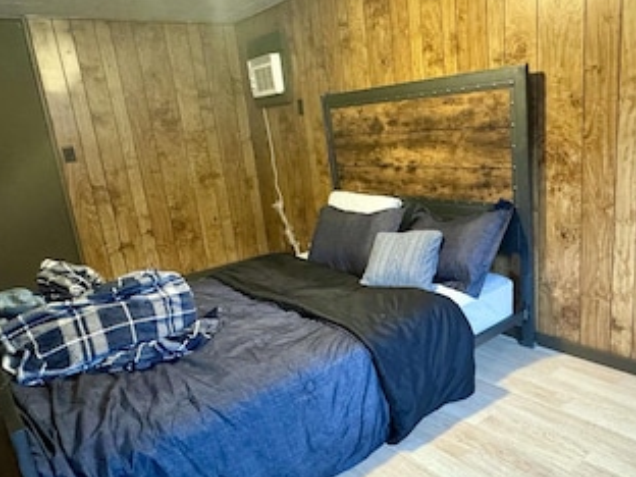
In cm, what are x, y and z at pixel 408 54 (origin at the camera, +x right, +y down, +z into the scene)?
(56, -107, 306)

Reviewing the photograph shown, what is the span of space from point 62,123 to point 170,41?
1.06 m

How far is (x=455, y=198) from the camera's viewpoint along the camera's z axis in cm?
283

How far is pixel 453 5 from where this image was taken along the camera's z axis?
8.94 feet

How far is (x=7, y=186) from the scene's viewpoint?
4.25 metres

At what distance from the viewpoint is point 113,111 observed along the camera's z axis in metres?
4.46

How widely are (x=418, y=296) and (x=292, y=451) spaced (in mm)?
852

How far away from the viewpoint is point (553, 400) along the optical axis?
2.17 meters

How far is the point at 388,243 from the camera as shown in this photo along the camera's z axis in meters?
2.60

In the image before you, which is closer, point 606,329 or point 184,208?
point 606,329

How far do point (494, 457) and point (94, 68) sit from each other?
4.00m

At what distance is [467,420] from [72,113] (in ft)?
12.2

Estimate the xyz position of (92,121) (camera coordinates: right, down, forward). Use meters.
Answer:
(-1.66, -0.88, 4.40)

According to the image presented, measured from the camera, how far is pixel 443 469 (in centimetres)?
185

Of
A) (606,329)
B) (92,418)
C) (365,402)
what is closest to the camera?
(92,418)

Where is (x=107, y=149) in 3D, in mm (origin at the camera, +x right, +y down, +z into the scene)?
(-1591, -680, 4470)

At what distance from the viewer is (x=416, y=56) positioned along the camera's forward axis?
9.87ft

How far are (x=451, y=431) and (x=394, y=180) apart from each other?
1.61m

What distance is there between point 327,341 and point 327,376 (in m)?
0.16

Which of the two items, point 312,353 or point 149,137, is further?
point 149,137

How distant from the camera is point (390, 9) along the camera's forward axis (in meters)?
3.11

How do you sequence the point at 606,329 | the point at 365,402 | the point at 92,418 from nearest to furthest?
the point at 92,418 < the point at 365,402 < the point at 606,329

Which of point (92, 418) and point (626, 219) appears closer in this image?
point (92, 418)
